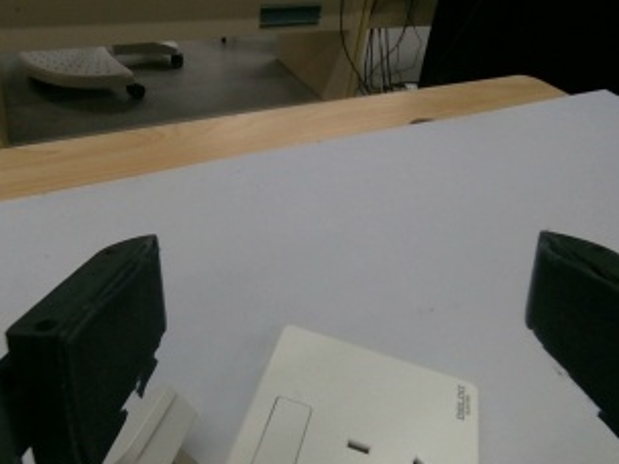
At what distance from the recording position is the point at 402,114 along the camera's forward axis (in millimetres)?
457

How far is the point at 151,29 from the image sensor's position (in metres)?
1.222

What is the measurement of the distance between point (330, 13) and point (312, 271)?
138.5cm

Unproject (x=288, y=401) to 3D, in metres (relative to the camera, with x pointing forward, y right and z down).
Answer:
(0.166, -0.008, 0.064)

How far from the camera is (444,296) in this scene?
0.251 metres

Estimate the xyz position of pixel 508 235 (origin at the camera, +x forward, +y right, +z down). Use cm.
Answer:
(29.9, 13.3, 0.2)

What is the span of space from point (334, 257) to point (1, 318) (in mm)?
173

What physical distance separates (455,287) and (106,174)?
25.7 cm

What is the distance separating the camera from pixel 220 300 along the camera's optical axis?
9.01 inches

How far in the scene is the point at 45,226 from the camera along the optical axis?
0.251 meters

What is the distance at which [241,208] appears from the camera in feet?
0.938

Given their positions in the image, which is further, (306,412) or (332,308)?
(332,308)

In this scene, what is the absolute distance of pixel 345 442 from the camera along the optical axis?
0.158 metres

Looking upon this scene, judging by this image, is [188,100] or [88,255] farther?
[188,100]

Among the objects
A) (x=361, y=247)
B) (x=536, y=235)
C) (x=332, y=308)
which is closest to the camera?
(x=332, y=308)

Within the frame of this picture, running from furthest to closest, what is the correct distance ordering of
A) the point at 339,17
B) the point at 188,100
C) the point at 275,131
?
the point at 188,100
the point at 339,17
the point at 275,131

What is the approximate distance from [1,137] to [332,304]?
4.376 feet

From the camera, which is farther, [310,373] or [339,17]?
[339,17]

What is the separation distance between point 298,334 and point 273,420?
39 mm

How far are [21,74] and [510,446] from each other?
2010 mm

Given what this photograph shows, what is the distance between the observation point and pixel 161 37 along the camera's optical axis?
124.7cm

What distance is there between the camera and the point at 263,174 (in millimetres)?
317

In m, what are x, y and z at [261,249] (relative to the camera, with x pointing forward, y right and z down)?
(0.260, -0.028, 0.010)
